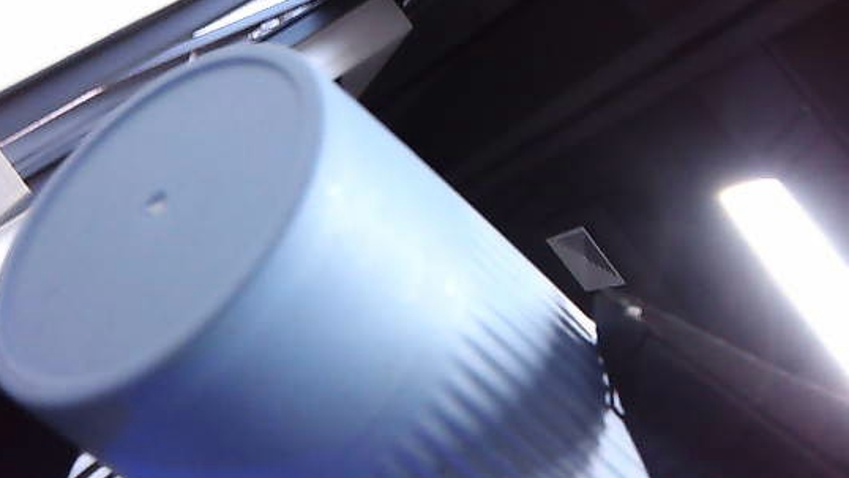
**Question:** fingertips—the tilted cup at (313, 328) distance? Round it. Write numbers in words.
**Answer:** Five centimetres.

